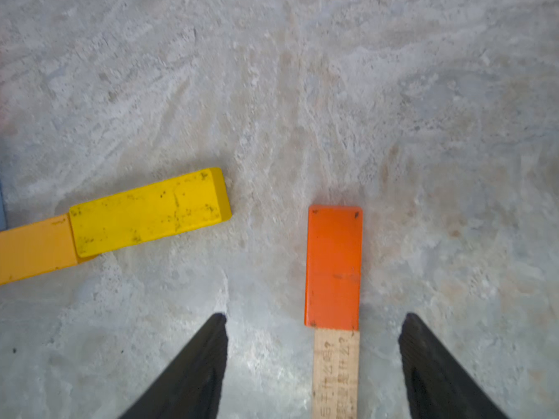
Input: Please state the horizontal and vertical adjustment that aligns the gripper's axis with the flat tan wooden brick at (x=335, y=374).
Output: Aligning the claw with the flat tan wooden brick at (x=335, y=374) in the tool frame takes 0.9 centimetres right and 7.0 centimetres down.
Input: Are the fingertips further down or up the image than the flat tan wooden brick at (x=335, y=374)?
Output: The fingertips are further up in the image.
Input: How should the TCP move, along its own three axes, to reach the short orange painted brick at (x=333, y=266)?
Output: Move the gripper 0.8 centimetres right, 2.2 centimetres down and 5.0 centimetres forward.
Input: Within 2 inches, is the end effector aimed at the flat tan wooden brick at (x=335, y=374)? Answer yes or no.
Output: No.
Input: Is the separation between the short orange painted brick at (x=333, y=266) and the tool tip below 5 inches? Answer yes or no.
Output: Yes.
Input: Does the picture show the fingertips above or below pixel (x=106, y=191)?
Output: In the picture, the fingertips are below pixel (x=106, y=191).
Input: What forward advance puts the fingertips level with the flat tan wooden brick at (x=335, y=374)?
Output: 2.6 centimetres from the fingertips.
